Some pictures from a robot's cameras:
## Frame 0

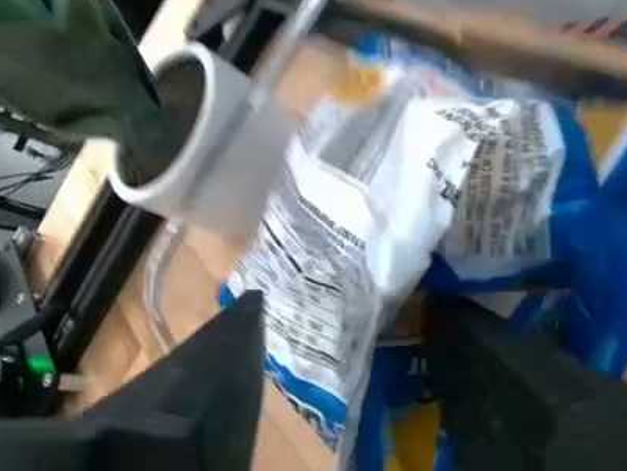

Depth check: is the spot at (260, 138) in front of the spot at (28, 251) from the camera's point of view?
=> Yes.
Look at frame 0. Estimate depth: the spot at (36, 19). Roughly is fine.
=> Roughly 205 millimetres from the viewpoint.
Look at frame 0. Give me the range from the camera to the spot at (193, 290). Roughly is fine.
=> The depth is 330 millimetres.
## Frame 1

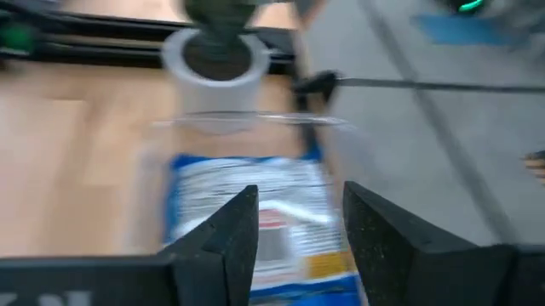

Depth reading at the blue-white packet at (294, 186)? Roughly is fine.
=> Roughly 282 millimetres.
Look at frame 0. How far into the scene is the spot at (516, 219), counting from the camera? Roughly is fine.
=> Around 92 millimetres.
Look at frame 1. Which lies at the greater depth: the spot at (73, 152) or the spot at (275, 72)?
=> The spot at (275, 72) is deeper.
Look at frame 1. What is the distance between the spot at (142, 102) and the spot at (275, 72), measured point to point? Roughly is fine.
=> That's roughly 172 millimetres.
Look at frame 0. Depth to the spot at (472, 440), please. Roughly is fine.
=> Roughly 84 millimetres from the viewpoint.
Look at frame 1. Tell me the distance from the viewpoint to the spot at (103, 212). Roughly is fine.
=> Maybe 243 millimetres.
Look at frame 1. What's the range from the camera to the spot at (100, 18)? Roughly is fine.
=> The depth is 348 millimetres.
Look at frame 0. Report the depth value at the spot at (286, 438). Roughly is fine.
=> 251 millimetres or so.
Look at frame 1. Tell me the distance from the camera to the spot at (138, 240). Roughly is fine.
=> That's 234 millimetres.
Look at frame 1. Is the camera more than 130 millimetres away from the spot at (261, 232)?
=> Yes.
